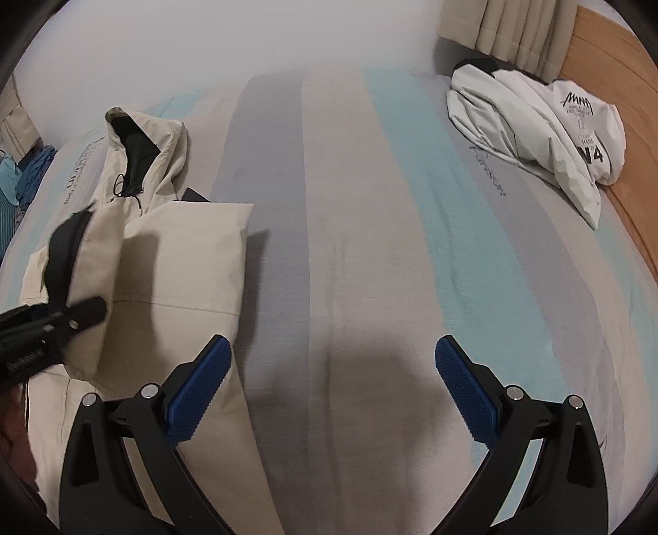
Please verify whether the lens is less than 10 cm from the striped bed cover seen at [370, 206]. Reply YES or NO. NO.
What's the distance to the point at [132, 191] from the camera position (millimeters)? About 292 mm.
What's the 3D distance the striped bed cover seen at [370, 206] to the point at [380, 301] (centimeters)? About 13.0 cm.
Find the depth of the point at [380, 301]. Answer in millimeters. About 246 mm.
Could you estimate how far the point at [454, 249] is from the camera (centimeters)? About 28.2 cm.
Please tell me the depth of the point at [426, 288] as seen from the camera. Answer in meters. About 0.254 m.
